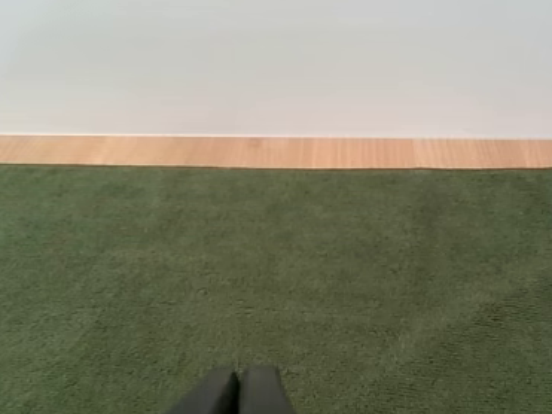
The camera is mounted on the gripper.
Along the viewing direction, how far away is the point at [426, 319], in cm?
approx. 29.5 cm
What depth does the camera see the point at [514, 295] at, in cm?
approx. 30.4 cm
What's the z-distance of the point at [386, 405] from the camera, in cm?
approx. 25.2 cm
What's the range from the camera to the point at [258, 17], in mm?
approx. 440 mm
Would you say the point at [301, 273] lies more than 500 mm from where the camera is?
no
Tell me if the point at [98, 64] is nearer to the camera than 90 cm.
yes
